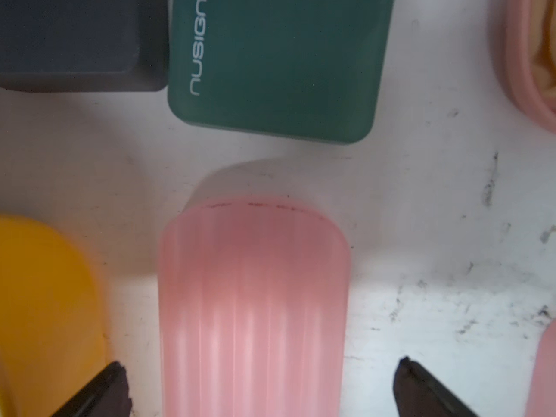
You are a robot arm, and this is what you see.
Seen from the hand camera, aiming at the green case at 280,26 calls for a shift up.
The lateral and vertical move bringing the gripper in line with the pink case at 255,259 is 0.3 cm to the left and 2.1 cm up.
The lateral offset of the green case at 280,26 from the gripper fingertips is 0.5 cm to the right.
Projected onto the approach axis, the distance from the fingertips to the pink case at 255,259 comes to 3.1 cm.
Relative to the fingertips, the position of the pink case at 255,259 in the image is higher.
